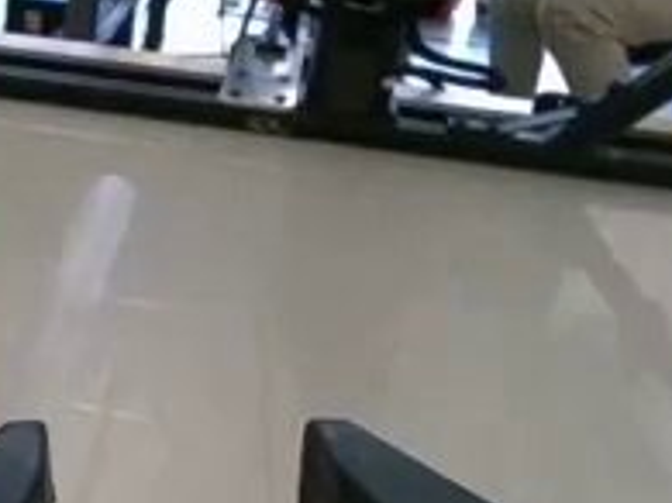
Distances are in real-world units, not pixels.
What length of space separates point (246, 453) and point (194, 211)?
0.731 feet

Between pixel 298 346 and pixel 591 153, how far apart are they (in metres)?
0.342

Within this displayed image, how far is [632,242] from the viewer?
66.2 centimetres

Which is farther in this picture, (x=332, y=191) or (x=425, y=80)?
(x=425, y=80)

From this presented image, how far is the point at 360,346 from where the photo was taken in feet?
1.611

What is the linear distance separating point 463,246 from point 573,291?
6.3 centimetres

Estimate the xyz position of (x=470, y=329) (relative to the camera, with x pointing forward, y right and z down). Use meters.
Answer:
(0.526, 0.056, 0.035)

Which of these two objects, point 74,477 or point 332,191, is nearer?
point 74,477

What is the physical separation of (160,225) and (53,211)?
0.182ft

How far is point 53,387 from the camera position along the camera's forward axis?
0.409m

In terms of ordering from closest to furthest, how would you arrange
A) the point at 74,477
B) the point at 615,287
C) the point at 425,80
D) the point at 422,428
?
the point at 74,477 < the point at 422,428 < the point at 615,287 < the point at 425,80

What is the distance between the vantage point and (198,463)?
385mm

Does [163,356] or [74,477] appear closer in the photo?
[74,477]

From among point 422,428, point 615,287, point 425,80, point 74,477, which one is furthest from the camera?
point 425,80

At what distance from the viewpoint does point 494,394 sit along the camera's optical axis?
0.473m

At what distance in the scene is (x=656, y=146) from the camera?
79.1cm

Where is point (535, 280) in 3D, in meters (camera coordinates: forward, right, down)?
(0.591, 0.094, 0.015)

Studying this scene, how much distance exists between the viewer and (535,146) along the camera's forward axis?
0.749 meters

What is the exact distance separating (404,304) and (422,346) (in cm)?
3.8

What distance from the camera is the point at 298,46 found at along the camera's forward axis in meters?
0.739

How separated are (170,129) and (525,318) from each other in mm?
279

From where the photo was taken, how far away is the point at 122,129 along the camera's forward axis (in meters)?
0.702

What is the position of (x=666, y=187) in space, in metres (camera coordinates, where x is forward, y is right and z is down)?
(0.766, 0.199, -0.039)
